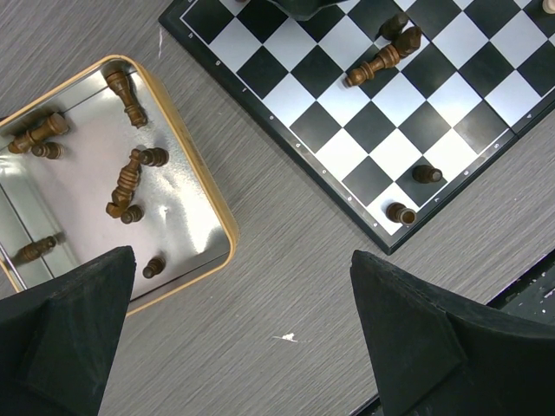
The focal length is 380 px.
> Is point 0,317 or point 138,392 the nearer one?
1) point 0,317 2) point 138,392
1) point 0,317
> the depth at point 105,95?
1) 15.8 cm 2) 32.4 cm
2) 32.4 cm
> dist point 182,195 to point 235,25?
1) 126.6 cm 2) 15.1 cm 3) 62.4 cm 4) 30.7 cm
2) 15.1 cm
